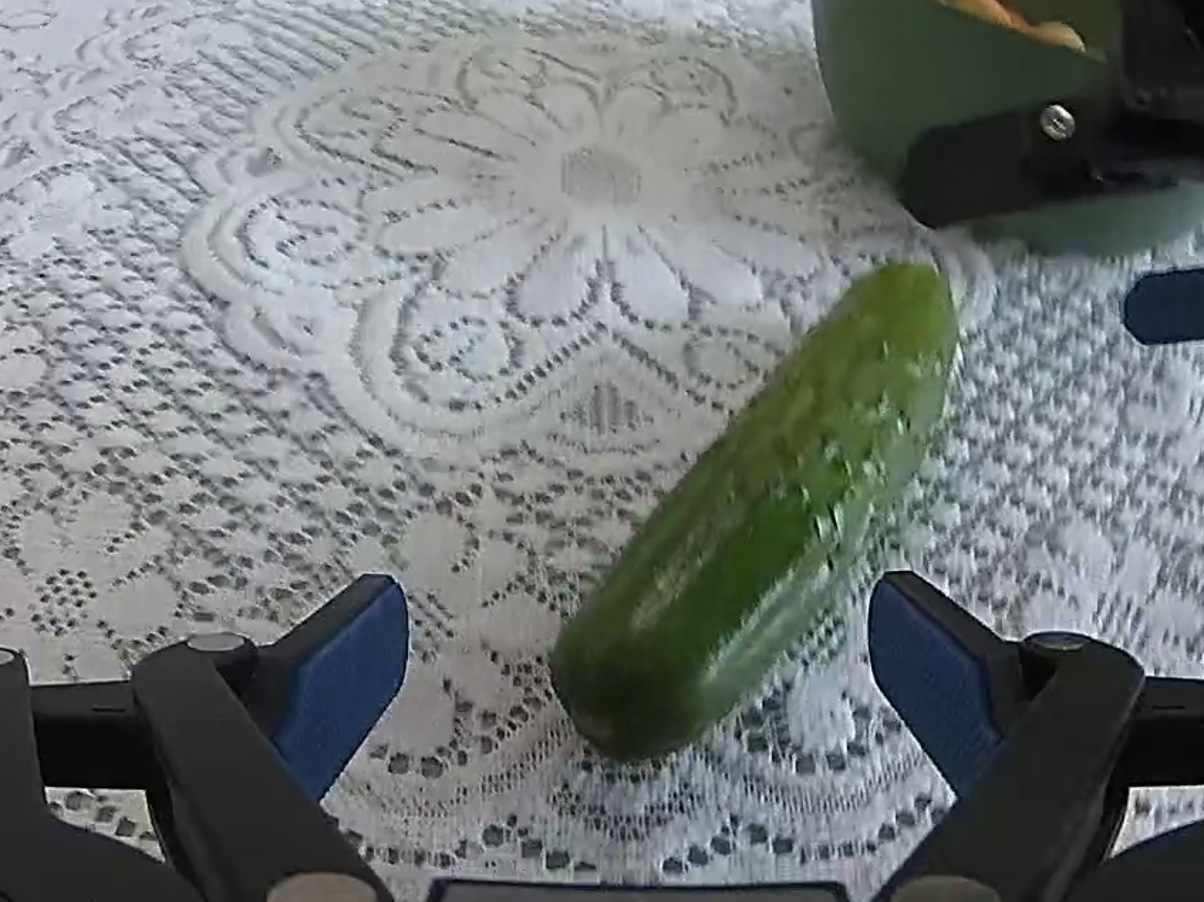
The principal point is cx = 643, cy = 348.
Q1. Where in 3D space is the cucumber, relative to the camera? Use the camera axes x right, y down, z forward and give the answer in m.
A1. (0.016, 0.039, 0.179)

